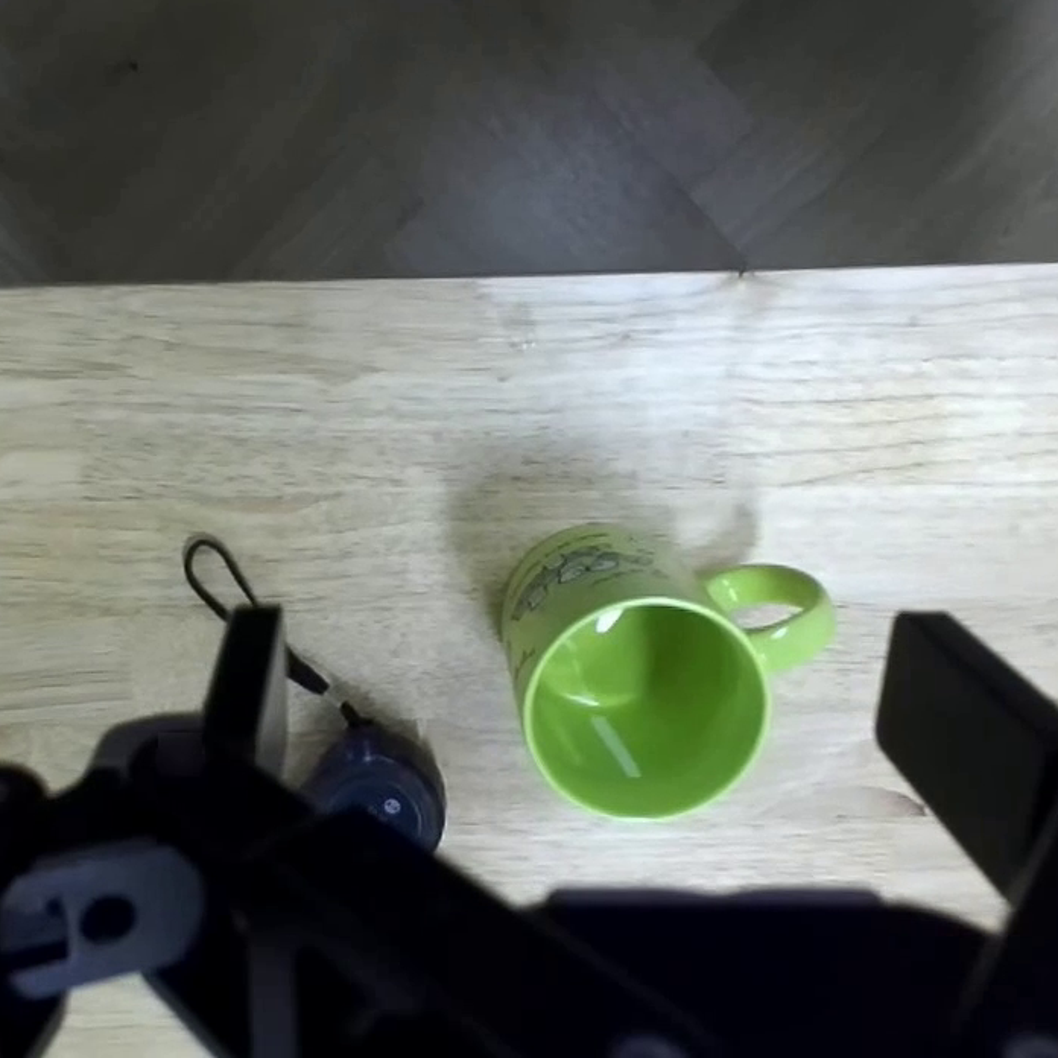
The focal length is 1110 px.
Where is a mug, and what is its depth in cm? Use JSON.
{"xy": [642, 672], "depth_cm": 47.4}
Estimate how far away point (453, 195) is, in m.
1.098
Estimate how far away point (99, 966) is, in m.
0.115
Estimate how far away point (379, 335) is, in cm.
44.7
